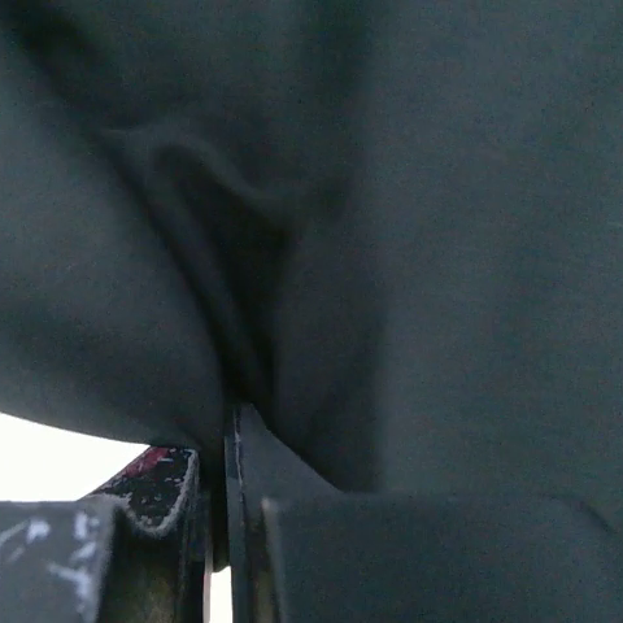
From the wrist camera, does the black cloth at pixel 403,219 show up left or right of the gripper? right
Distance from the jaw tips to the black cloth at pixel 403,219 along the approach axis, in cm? 2.0
